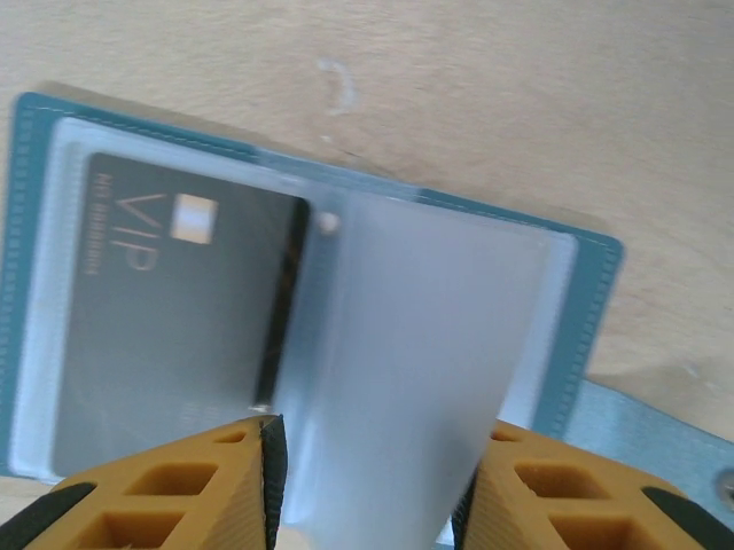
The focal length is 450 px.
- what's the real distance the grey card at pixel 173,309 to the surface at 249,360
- The surface at 249,360 lies at a distance from the grey card at pixel 173,309 of about 23mm.
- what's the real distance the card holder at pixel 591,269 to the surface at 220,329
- The surface at 220,329 lies at a distance from the card holder at pixel 591,269 of about 103mm.
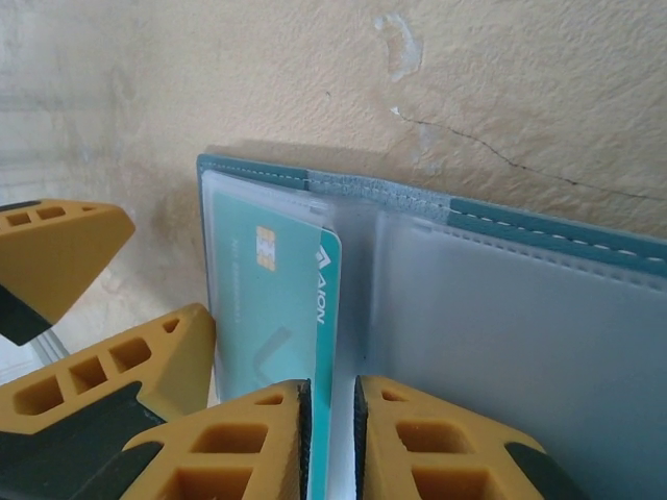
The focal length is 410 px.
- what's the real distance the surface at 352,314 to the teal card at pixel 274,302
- The teal card at pixel 274,302 lies at a distance from the surface at 352,314 of about 26mm.
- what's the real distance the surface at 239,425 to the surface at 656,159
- The surface at 656,159 lies at a distance from the surface at 239,425 of about 79mm.
